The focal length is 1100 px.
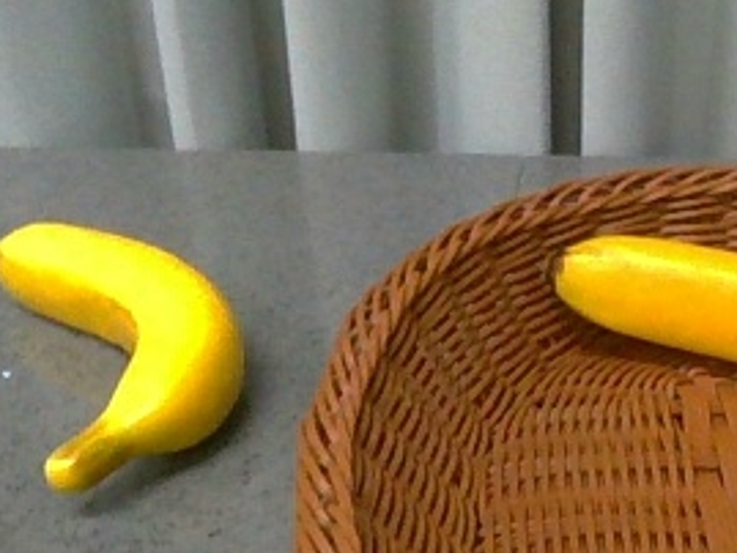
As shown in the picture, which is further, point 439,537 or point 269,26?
point 269,26

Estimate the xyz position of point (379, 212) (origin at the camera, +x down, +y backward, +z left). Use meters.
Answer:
(-0.033, -0.578, -0.007)

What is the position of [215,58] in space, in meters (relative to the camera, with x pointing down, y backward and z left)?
(-0.127, -0.673, 0.087)

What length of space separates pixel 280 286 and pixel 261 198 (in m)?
0.109

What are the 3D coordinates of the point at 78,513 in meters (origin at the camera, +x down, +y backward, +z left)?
(0.078, -0.370, 0.094)

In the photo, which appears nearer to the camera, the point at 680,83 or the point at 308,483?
the point at 308,483

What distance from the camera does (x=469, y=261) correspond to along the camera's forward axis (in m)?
0.382

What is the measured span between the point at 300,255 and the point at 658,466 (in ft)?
0.791

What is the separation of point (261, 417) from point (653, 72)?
1.138ft

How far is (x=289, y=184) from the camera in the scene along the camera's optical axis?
0.621 m

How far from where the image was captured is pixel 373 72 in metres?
0.668

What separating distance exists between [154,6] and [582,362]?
0.381 m

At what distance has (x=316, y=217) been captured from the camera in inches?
22.81

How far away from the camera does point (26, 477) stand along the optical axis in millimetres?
390

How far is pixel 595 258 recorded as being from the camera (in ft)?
1.260

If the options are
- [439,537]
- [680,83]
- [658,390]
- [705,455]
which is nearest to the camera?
[439,537]

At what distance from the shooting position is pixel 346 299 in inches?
19.39

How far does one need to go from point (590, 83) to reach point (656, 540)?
379 millimetres

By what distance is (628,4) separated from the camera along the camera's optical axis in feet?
1.993

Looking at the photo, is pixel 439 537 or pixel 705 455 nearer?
pixel 439 537

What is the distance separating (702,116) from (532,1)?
13.2 cm

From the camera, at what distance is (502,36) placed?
0.631 m

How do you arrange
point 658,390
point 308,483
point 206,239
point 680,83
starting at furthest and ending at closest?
1. point 680,83
2. point 206,239
3. point 658,390
4. point 308,483
